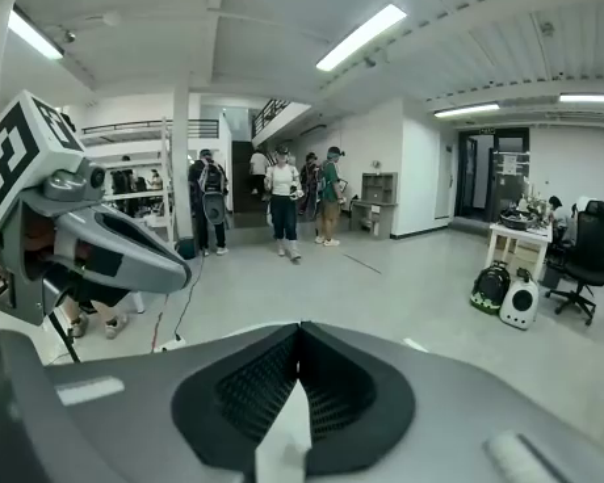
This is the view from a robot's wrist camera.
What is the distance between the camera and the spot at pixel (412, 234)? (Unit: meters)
Approximately 3.76 m.
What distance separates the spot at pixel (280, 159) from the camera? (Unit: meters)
Approximately 2.62 m.
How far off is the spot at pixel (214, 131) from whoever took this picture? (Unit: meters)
Approximately 7.19 m.
